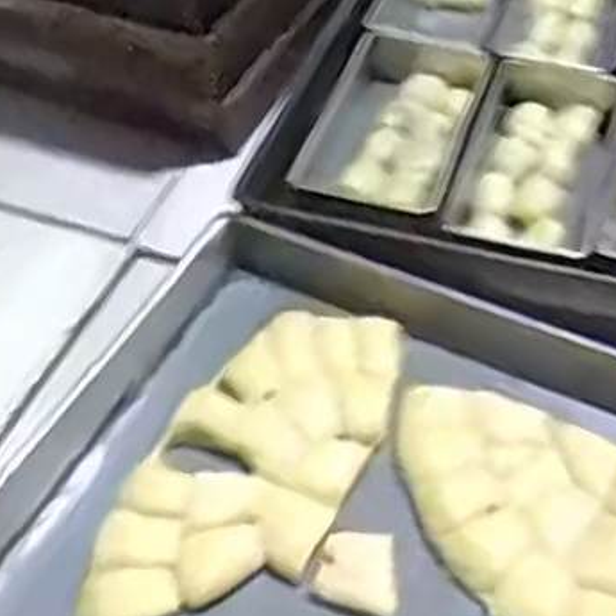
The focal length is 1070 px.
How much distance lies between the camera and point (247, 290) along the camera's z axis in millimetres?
746

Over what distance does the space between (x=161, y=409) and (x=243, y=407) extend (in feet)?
0.245

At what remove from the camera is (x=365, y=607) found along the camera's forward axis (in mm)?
591

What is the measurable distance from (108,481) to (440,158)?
33.7 cm

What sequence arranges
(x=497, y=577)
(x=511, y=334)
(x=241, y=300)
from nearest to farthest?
(x=497, y=577), (x=511, y=334), (x=241, y=300)

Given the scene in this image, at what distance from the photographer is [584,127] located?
82.5cm

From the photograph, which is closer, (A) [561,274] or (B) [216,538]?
(B) [216,538]

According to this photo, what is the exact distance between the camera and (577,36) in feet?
2.990

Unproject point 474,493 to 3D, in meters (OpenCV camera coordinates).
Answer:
(0.097, 0.108, 0.623)

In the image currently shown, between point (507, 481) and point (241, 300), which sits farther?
point (241, 300)

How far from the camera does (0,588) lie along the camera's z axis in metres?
0.640

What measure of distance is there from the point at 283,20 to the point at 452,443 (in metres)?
0.398

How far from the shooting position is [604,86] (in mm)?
827

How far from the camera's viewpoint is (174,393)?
2.385 ft

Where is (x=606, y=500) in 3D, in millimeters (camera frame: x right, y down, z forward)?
(172, 111, 612)

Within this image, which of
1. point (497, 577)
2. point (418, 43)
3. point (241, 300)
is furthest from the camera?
point (418, 43)

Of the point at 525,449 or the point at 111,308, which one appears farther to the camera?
the point at 111,308

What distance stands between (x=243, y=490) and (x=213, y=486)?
18 millimetres

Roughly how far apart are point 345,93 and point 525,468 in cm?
39.8

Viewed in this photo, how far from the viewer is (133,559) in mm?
610

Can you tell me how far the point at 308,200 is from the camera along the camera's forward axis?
73.7cm

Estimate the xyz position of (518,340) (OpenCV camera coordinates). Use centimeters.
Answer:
(13.4, 2.0, 67.3)

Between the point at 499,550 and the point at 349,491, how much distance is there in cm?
9.2
